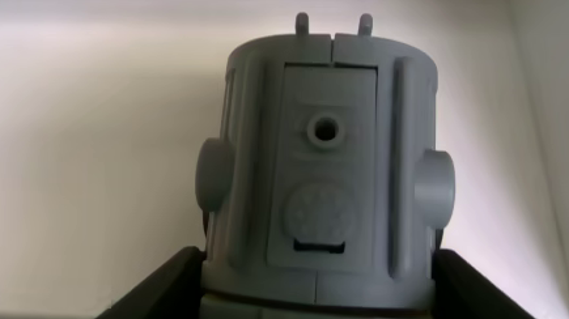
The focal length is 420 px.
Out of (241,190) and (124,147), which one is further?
(124,147)

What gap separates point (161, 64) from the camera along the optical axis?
20.0cm

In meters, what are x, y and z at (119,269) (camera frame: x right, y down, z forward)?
(-0.062, 0.042, 0.163)

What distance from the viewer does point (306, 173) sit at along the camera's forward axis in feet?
0.261

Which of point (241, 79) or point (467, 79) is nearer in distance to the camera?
point (241, 79)

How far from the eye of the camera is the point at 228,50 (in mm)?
202

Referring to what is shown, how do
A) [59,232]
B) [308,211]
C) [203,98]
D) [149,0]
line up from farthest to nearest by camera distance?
[149,0] → [203,98] → [59,232] → [308,211]

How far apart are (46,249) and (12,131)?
0.193 ft

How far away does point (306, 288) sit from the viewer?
2.96 inches

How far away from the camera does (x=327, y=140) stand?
8.3 cm

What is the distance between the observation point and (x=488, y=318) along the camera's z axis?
0.221 feet

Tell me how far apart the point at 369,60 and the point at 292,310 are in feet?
0.164

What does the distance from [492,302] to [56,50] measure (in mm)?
212

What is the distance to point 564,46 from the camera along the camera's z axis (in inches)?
6.86

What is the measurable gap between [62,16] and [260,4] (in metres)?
0.101

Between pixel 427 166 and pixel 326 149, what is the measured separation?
2.0cm

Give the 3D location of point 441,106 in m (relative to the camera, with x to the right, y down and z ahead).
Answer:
(0.070, -0.024, 0.186)

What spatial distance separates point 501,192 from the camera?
0.170 meters

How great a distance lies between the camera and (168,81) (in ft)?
0.642

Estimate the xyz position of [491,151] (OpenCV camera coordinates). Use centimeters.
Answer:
(8.8, -0.4, 17.7)

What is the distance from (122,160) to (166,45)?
2.43 inches

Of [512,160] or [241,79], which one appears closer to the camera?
[241,79]

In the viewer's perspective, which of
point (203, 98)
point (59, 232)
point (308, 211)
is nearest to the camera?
point (308, 211)
